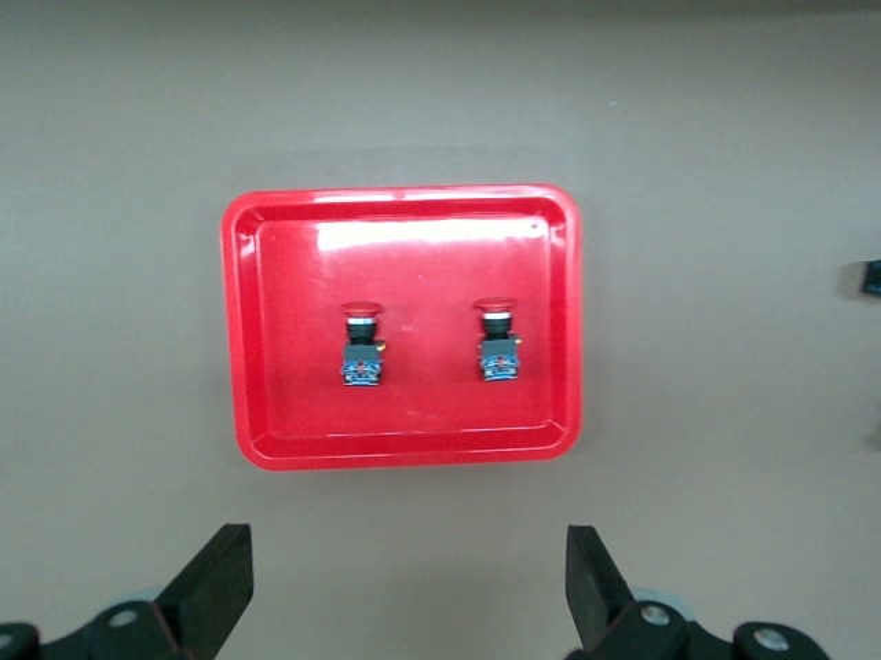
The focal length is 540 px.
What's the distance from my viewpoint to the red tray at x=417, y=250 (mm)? The depth is 521 millimetres.
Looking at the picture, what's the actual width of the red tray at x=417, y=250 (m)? Roughly 0.329 metres.
